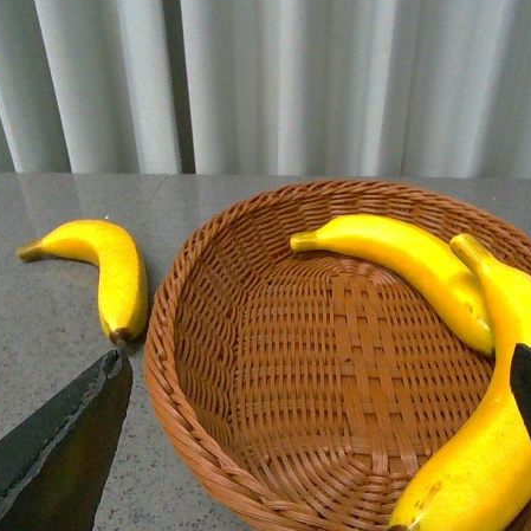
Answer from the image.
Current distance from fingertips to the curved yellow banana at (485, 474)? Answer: 0.140 meters.
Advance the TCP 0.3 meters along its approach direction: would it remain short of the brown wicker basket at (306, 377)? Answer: No.
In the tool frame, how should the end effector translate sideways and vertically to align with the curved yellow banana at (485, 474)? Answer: Right by 0.081 meters / down by 0.105 meters.
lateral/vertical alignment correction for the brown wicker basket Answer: Right by 0.015 meters / down by 0.148 meters.
